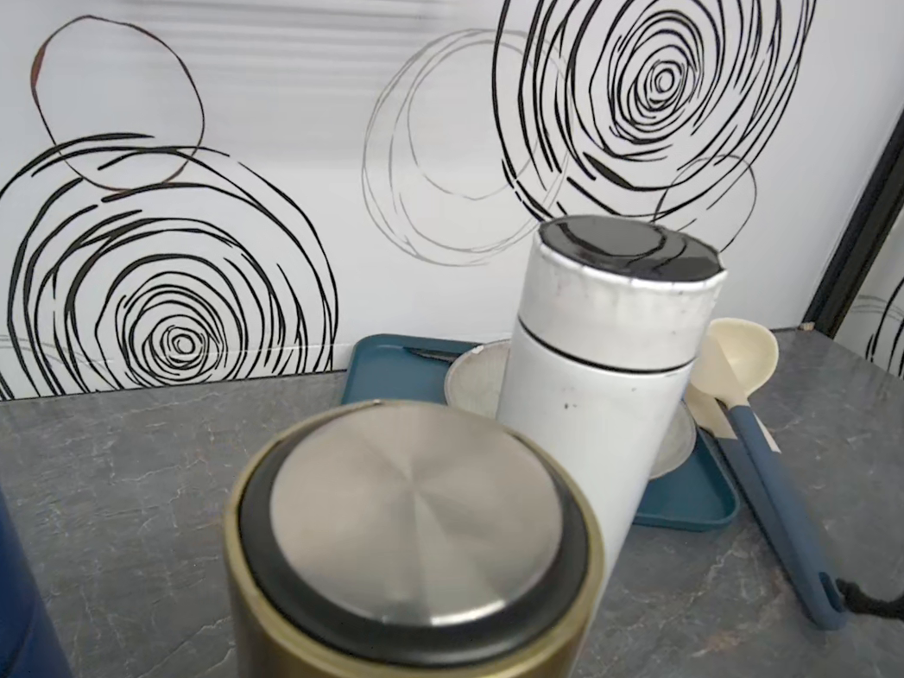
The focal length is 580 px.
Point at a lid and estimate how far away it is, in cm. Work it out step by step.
Location: (410, 521)
Edge pixels: (242, 533), (585, 533)
Size in pixels = 585 - 242 = 343 px
Actual size: about 5.5 cm
Distance = focal length * actual size / size in pixels = 580 * 5.5 / 343 = 9.3 cm
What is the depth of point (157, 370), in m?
0.560
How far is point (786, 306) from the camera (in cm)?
71.7
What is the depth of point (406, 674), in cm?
7.7
